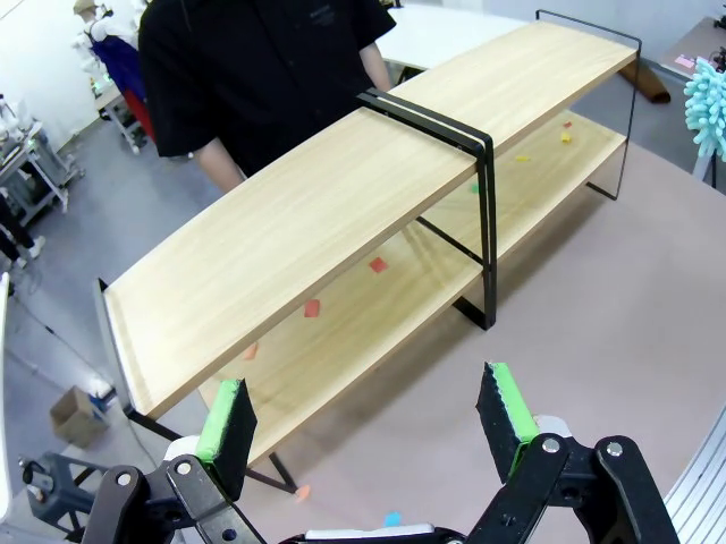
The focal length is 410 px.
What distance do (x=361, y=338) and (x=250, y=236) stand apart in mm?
194

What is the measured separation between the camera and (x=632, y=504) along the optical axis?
2.61 inches

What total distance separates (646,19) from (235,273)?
129.26 inches

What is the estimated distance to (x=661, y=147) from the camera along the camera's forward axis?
1.953m

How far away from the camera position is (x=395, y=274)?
1.815 ft

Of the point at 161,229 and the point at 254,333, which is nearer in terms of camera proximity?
the point at 254,333

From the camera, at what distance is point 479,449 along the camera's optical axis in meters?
0.536

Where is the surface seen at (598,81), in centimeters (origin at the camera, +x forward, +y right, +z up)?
(44.2, 31.4, 26.4)

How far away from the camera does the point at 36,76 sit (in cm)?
354.7

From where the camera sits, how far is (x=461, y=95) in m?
0.462

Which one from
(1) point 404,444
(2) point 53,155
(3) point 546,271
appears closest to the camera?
(1) point 404,444

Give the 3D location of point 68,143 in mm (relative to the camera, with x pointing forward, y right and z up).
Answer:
(4451, -4107, 1881)

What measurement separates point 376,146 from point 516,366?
392mm

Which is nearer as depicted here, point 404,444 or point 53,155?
point 404,444

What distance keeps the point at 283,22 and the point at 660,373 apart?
2.867 ft

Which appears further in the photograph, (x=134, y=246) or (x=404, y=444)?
(x=134, y=246)

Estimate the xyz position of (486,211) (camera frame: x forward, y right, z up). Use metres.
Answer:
(0.433, 0.134, 0.074)

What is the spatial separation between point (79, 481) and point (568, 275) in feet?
6.748

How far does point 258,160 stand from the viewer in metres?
0.781

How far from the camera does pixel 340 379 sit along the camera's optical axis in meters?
0.481

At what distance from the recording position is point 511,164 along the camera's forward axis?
63.0 cm

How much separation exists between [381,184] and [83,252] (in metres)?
3.285

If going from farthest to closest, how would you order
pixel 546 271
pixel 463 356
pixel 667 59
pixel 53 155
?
pixel 53 155 > pixel 667 59 > pixel 546 271 > pixel 463 356
